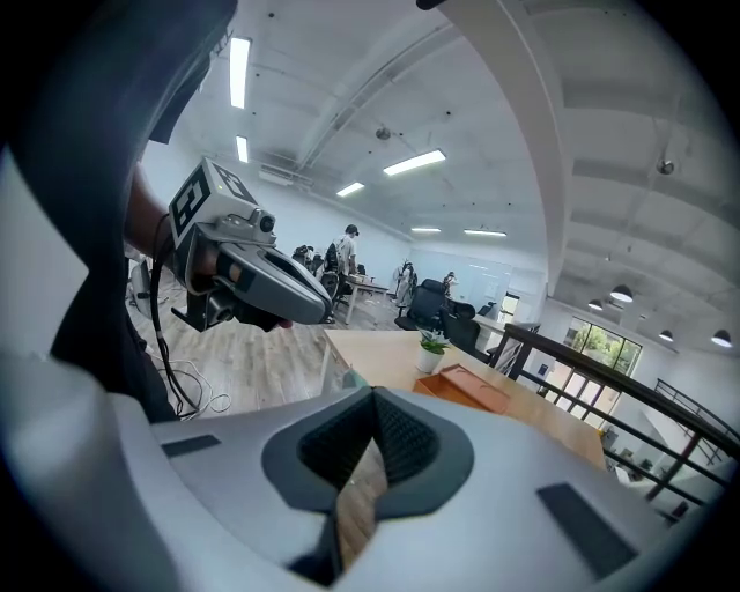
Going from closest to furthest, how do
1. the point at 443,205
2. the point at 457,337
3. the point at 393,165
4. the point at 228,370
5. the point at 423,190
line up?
1. the point at 228,370
2. the point at 457,337
3. the point at 393,165
4. the point at 423,190
5. the point at 443,205

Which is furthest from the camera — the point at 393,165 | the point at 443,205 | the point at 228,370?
the point at 443,205

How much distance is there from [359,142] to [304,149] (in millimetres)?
1344

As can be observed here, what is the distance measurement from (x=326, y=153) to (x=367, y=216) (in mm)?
2511

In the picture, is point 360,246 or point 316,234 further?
point 360,246

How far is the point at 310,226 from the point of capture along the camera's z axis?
4880 millimetres

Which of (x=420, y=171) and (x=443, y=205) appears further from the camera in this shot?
(x=443, y=205)

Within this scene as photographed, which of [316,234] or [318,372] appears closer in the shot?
[318,372]

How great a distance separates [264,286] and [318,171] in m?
5.802

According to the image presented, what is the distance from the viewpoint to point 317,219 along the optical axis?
492.9 cm

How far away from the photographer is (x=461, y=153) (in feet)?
8.356

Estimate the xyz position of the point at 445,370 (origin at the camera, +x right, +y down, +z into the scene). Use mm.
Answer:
(267, 261, 571)

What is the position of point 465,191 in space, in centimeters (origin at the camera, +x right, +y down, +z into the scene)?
(242.6, -275.3, 376.6)

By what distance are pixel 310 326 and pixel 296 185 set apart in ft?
13.860

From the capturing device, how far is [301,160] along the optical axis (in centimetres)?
361.6

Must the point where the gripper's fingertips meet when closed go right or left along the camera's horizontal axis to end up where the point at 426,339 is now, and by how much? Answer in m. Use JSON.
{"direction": "right", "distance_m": 0.228}

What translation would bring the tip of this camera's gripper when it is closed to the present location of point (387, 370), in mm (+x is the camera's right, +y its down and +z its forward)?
(69, 219, 517)

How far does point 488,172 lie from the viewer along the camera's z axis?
2783 millimetres

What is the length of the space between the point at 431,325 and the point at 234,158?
20.348ft

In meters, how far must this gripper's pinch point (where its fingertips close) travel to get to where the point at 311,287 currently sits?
0.094

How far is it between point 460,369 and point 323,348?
5.730ft

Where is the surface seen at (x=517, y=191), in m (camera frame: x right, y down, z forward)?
(3.327, -2.431, 2.901)

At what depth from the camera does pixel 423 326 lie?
8.529ft

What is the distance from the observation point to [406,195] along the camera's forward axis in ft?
16.143

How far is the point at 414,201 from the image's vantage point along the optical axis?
5.159 m

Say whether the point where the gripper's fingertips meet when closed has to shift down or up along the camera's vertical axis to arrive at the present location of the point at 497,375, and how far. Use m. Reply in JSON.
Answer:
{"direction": "down", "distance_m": 0.364}

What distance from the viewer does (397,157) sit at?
10.674 ft
